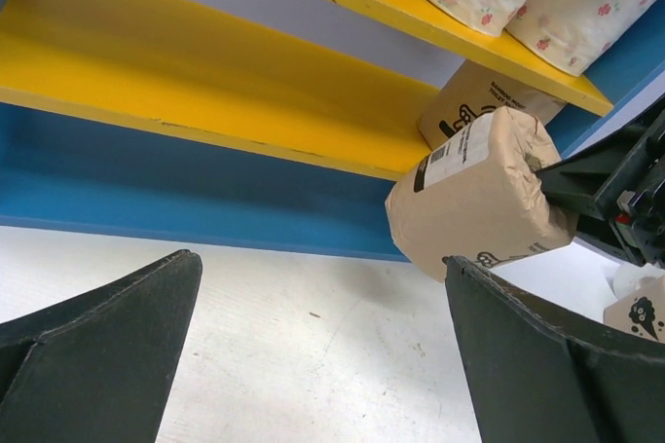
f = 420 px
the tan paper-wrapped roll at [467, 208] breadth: 12.3 cm
